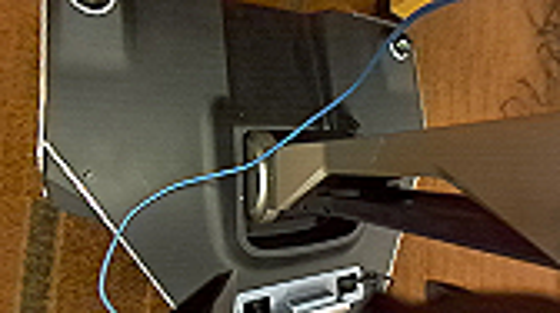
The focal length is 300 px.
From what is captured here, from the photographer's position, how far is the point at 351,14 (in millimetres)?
569

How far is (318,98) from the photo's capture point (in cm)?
54.5

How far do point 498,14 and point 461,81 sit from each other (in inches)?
14.49

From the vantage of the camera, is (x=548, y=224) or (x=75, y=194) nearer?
(x=548, y=224)

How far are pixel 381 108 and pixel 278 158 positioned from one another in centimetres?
30.4

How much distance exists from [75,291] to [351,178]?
0.704 m

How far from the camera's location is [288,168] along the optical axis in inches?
13.85

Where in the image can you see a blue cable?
(251, 161)

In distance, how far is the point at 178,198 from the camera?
40.6cm

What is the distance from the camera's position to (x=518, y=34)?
1.260 m

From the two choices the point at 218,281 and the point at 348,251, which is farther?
the point at 348,251

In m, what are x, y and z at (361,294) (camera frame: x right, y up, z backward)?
(0.137, -0.230, -0.504)

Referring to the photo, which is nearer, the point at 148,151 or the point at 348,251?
the point at 148,151

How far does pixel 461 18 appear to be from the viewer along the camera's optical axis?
3.657 ft

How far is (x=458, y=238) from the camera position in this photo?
0.601 feet

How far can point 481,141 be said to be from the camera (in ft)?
0.522

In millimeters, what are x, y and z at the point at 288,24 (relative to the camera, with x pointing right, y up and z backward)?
(16, 241, -552)

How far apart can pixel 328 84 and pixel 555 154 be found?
42.7cm
